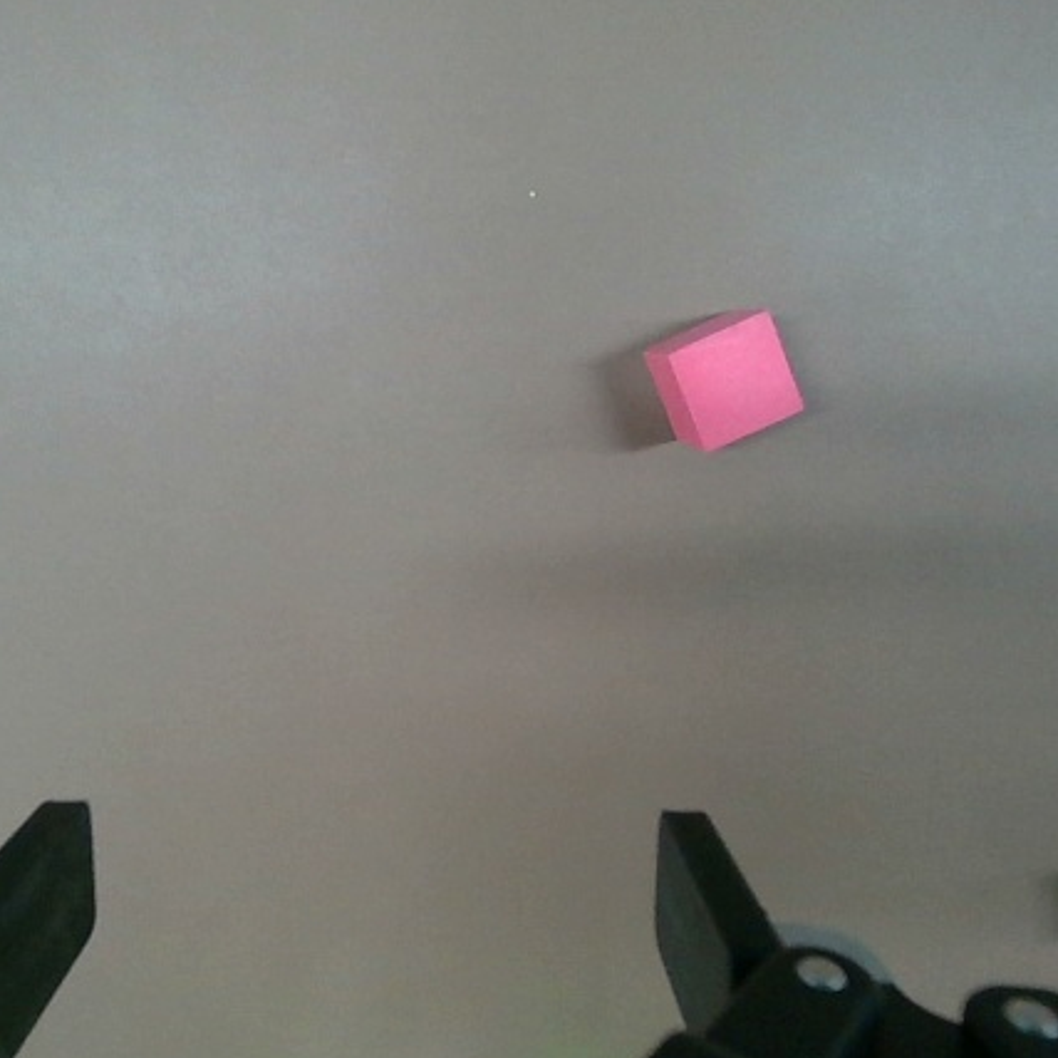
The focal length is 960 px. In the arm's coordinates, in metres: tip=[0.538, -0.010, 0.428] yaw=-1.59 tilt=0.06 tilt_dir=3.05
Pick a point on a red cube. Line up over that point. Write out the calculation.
Red cube: at (722, 380)
Going straight down, the gripper lands at: (422, 501)
Gap right in the picture ≈ 0.166 m
Gap up in the picture ≈ 0.072 m
Picture right, in the arm's axes = (cos(yaw), sin(yaw)) = (cos(-1.59), sin(-1.59)) = (-0.019, -1.000)
Picture up, in the arm's axes = (-sin(yaw), cos(yaw)) = (1.000, -0.019)
Move = gap right · picture right + gap up · picture up = 0.166 · (-0.019, -1.000) + 0.072 · (1.000, -0.019) = (0.069, -0.167) m
Target = tip + move = (0.538, -0.010) + (0.069, -0.167) = (0.607, -0.177) m
Distance to move = √(0.069² + (-0.167)²) = 0.181 m
Already lined up (within 0.02 m)? 0.181 ≥ 0.02, so no
